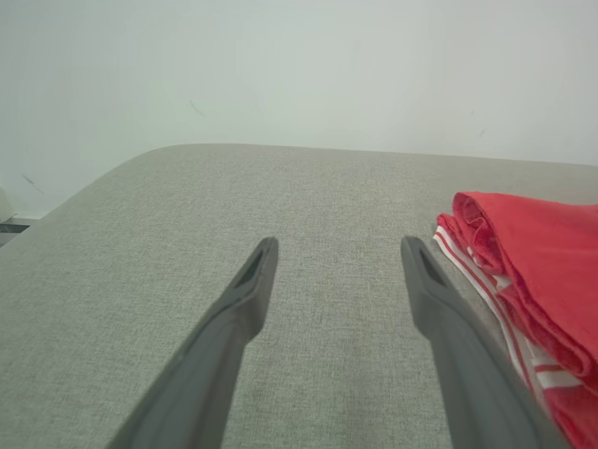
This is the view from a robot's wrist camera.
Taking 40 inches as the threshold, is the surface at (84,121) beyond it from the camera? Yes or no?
no
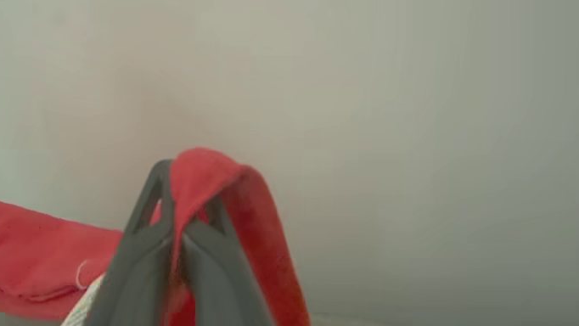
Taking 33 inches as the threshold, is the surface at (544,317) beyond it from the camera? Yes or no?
no
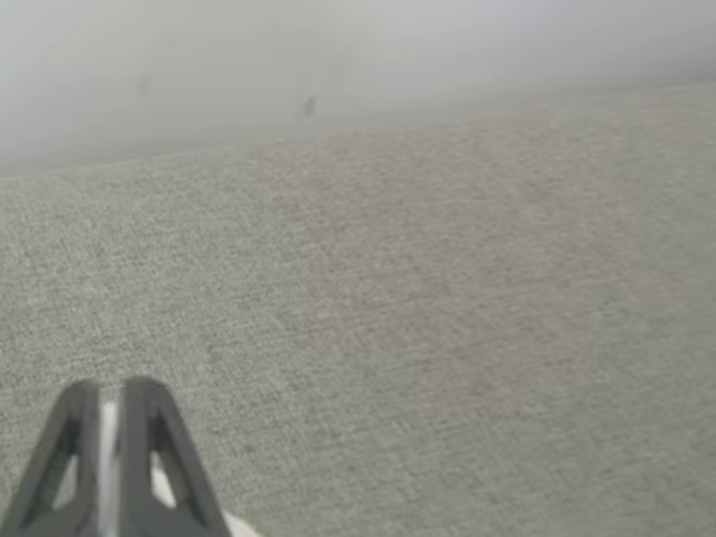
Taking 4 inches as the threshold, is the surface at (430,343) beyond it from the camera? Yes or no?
yes
